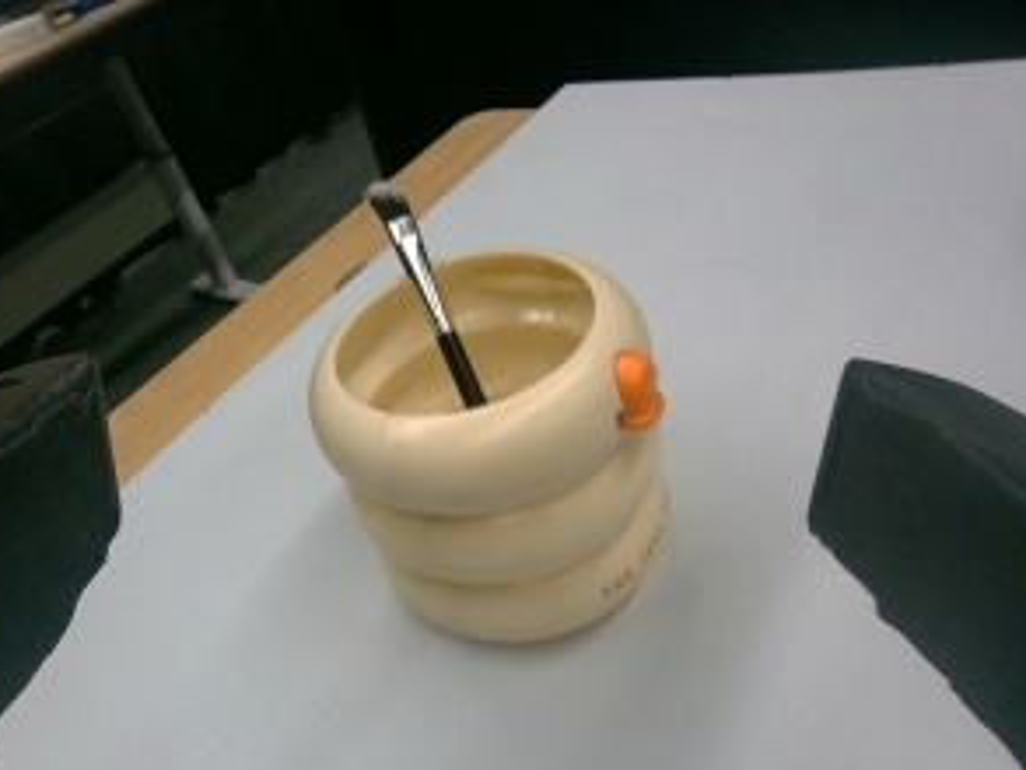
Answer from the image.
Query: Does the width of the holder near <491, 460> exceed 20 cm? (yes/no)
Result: No
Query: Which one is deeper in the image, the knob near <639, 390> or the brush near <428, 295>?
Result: The brush
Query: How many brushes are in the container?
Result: One
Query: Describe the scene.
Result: A cream-colored, ringed container with an orange beak-like piece on its side stands on a pale tabletop, with a slim dark-handled brush inside it. Dark gripper fingers show at the left and right edges. The background is dark, with part of another table at the upper left.
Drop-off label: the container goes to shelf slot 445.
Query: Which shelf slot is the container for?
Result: Slot 445
